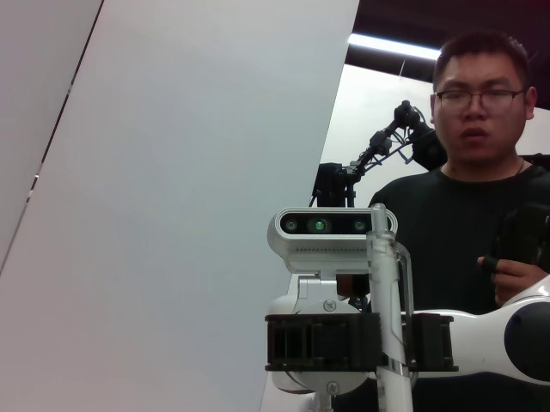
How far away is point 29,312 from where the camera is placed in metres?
0.72

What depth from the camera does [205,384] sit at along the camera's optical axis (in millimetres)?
717

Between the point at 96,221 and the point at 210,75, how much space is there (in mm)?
279

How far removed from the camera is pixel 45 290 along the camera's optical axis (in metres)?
0.73

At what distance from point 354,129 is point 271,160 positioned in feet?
6.46

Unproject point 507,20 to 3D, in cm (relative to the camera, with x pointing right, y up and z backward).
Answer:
(155.5, 123.0, -345.0)

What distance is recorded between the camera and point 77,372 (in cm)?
71.2

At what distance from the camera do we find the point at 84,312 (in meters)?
0.73

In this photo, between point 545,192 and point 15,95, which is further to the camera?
point 545,192

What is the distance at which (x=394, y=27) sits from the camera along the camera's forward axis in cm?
362.4

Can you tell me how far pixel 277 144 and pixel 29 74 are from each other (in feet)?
1.14

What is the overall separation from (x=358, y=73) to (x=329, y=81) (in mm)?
2035

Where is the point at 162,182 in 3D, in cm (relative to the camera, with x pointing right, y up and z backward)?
(-15.6, 3.8, -77.0)

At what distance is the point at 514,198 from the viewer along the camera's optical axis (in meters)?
0.79

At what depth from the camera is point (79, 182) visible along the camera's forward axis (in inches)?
29.93

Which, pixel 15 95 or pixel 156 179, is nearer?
pixel 15 95

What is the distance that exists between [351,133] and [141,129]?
6.581ft

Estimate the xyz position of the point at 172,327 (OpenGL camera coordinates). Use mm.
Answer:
(-135, -167, -732)

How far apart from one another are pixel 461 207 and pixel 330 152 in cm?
184.9

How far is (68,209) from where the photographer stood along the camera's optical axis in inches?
29.63
